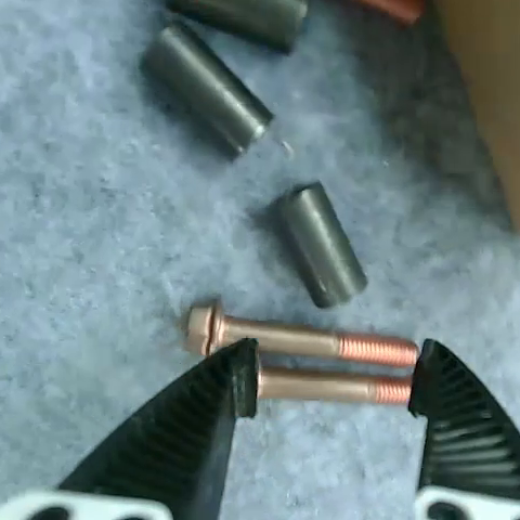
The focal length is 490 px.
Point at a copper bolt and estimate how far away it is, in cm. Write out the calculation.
Pixel: (213, 330)
Edge pixels: (187, 327), (406, 339)
Apparent size = sqrt((406 - 187)^2 + (339 - 327)^2) = 219 px
Physical size ≈ 7.1 cm
Distance from the camera = focal length * physical size / apparent size = 490 * 7.1 / 219 = 15.9 cm
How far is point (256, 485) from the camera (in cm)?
17.3
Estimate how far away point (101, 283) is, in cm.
15.2
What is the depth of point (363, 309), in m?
0.161
